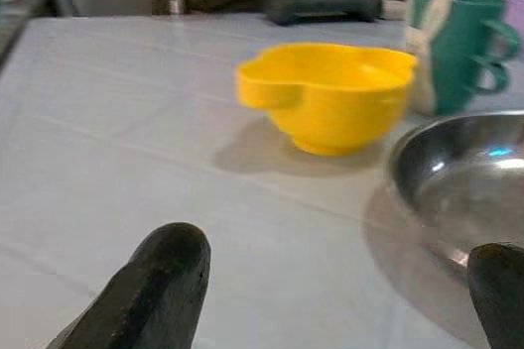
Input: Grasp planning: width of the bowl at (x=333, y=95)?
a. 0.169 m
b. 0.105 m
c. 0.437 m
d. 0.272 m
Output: b
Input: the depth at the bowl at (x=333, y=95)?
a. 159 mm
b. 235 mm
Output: b
